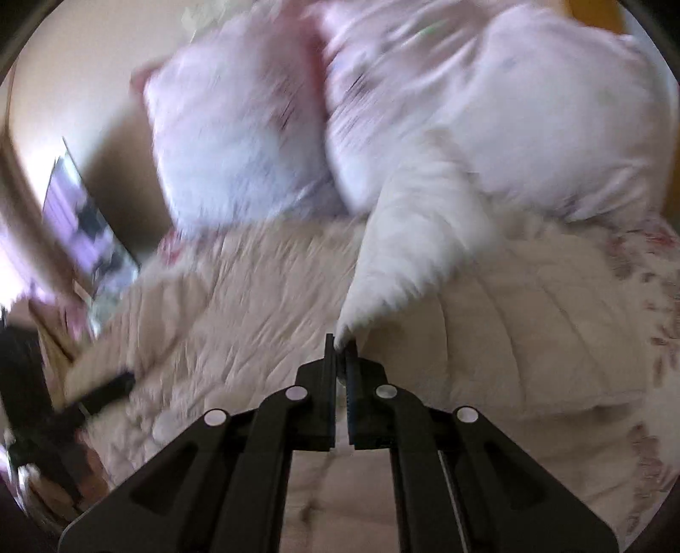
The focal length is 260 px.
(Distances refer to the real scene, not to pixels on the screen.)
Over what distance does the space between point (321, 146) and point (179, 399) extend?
1.159ft

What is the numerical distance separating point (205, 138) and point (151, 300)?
264mm

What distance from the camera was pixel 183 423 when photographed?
0.610 feet

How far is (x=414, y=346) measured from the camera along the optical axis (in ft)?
0.627

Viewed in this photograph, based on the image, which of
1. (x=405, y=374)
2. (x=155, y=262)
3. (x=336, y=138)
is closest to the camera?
(x=405, y=374)

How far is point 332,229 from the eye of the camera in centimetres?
32.8

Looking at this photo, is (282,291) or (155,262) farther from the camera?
(155,262)

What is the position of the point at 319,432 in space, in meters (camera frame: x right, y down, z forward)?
(-0.005, 0.044, 0.064)

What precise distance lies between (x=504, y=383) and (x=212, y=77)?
1.635 ft

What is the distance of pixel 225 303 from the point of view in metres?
0.291

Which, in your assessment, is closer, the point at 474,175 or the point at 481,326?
the point at 481,326

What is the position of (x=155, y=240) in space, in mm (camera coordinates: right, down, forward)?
(-670, -128, 775)

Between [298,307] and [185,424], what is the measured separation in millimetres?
167

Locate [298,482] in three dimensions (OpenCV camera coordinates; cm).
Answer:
(-2.7, 13.9, 13.2)

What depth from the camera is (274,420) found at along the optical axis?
6.3 centimetres

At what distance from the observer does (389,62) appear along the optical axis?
21.6 centimetres

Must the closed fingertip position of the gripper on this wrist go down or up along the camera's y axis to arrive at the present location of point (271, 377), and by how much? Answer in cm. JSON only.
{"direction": "down", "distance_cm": 5.0}

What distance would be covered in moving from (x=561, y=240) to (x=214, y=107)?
19.12 inches

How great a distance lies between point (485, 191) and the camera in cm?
23.7

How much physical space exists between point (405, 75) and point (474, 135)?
103 mm

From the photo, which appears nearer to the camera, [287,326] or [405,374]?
[405,374]

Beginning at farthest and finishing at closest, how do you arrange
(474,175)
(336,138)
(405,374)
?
(336,138), (474,175), (405,374)

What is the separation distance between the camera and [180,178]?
389 mm

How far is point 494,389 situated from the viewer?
14.6 centimetres

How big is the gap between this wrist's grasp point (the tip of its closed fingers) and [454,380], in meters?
0.096

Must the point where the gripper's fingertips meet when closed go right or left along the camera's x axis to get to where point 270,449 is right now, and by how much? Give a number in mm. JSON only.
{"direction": "left", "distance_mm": 18}

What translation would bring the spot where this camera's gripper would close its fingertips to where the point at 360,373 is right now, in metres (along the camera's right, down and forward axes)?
(0.007, -0.001, -0.041)
